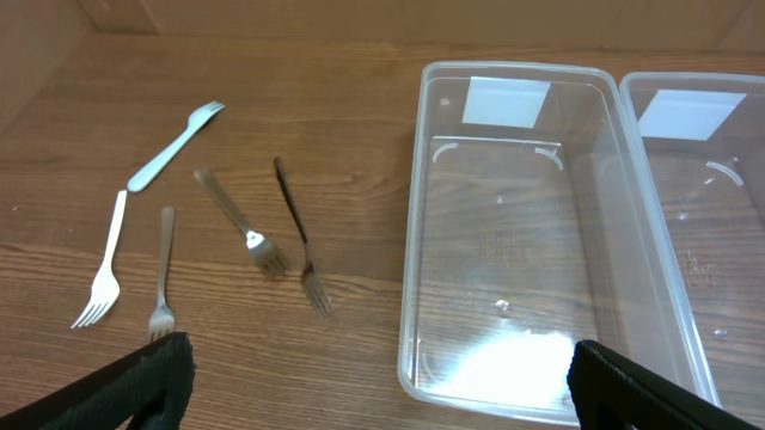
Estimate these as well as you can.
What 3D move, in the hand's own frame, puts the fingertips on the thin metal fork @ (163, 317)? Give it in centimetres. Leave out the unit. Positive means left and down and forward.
(+20.7, +17.2, +21.2)
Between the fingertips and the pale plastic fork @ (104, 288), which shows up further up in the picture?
the pale plastic fork @ (104, 288)
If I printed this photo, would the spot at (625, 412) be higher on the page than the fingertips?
no
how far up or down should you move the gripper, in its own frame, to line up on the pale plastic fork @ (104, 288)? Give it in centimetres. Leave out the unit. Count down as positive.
+15.8
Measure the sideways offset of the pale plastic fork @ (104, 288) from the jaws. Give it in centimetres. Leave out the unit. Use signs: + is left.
+27.4
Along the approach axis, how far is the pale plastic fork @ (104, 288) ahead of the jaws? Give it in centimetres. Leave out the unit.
23.7
